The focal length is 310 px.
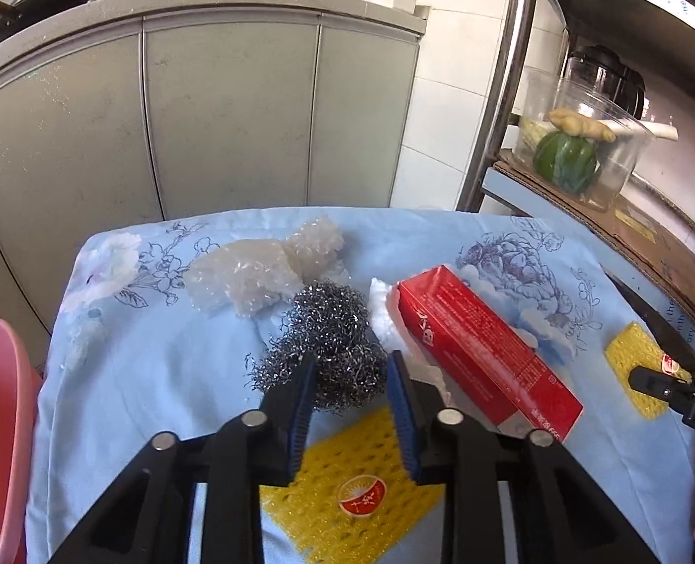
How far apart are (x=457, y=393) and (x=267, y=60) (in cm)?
68.0

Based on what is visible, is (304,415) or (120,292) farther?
(120,292)

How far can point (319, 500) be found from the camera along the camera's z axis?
93 millimetres

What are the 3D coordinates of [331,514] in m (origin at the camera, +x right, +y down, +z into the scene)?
(-0.006, 0.086, 0.090)

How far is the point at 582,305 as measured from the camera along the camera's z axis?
228 mm

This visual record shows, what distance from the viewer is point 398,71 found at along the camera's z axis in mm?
748

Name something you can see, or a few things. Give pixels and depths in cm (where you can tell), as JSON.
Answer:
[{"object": "yellow foam net", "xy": [355, 499]}, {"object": "red box", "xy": [484, 350], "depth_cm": 15.4}, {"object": "steel wool scourer", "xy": [328, 344], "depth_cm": 13.6}, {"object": "blue flowered cloth", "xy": [146, 374], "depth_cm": 14.0}]

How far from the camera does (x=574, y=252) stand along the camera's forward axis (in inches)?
10.59

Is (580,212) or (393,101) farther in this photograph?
(393,101)

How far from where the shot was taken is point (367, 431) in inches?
4.75

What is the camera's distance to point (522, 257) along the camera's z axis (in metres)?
0.258

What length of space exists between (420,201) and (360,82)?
18.28 inches

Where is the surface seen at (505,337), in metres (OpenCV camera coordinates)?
(0.094, 0.033, 0.162)

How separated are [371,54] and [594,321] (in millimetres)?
800

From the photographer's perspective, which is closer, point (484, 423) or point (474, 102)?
point (484, 423)

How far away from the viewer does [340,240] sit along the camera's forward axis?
0.193 m

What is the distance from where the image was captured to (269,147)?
0.659 metres

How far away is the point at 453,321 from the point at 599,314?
0.620 ft
